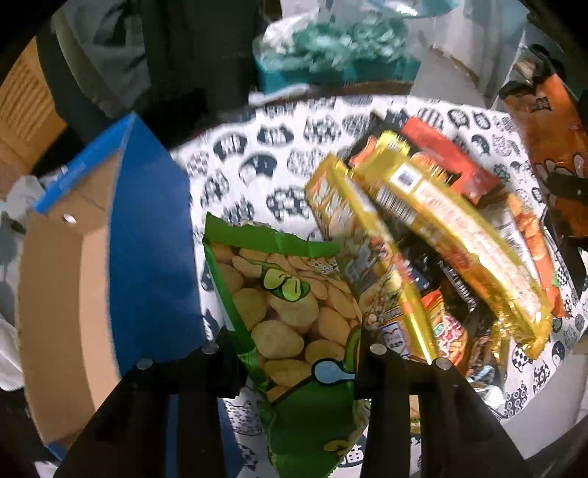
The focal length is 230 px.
Between the cat-print tablecloth at (257,166) and the open blue cardboard box at (147,257), what's the distance?
=> 0.134 m
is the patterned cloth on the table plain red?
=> no, it's black and white
closer one? the open blue cardboard box at (147,257) / the cat-print tablecloth at (257,166)
=> the open blue cardboard box
Not the pixel distance, the real one: how far is the point at (150,196) from the point at (348,135)?
=> 0.203 m
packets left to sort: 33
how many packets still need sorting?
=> there are 33 packets left to sort.
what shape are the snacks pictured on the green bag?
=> rounded, like little ovals
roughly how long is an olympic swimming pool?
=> 50 metres
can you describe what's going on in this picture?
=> a black gripper is reaching over a table covered with a black and white animal-face print cloth, with a green snack bag right by its jaws. a pile of shiny snack packets in gold, red and orange sits to the right, and an open box with blue sides is on the left.
